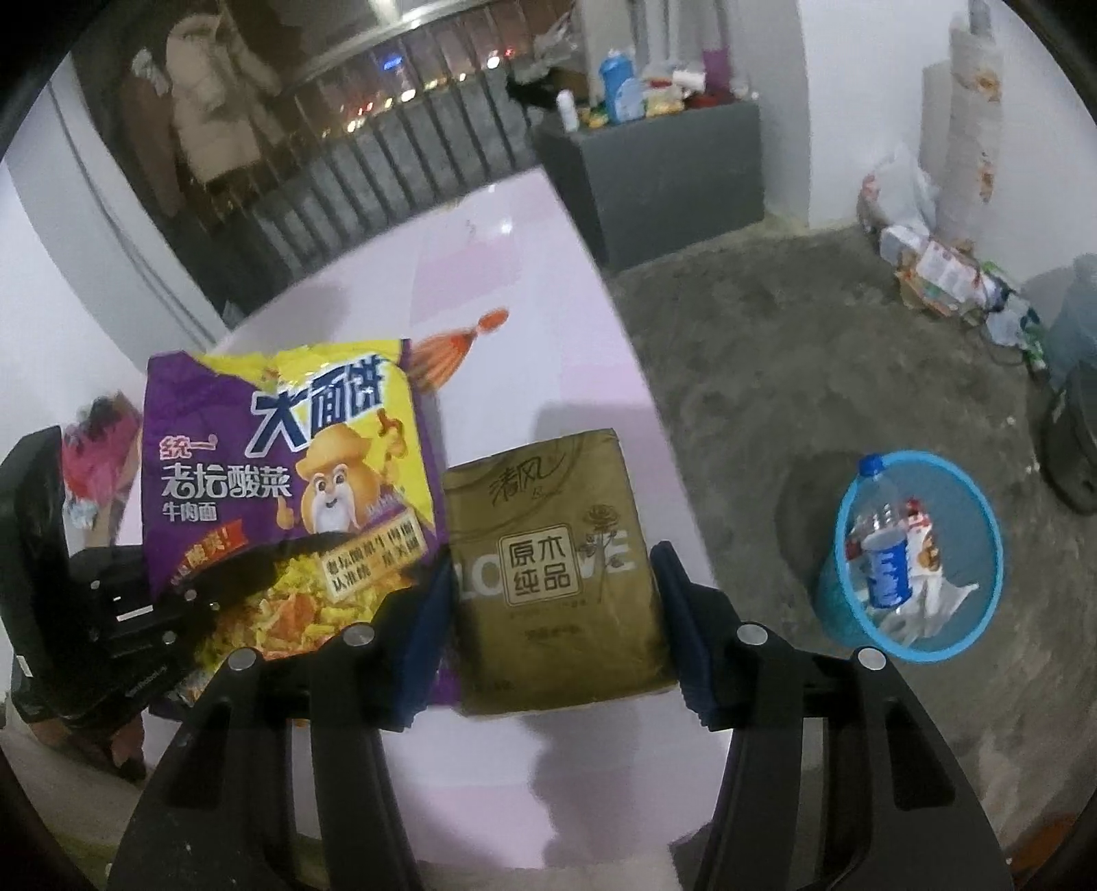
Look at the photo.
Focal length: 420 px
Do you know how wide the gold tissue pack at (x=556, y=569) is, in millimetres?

Around 48 millimetres, I'd say.

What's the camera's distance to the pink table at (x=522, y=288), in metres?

The pink table at (x=522, y=288) sits about 0.271 metres away.

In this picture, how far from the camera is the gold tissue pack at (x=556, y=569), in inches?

Somewhere near 4.0 inches.

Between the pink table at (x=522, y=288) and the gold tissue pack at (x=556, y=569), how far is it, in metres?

0.224 metres or so.

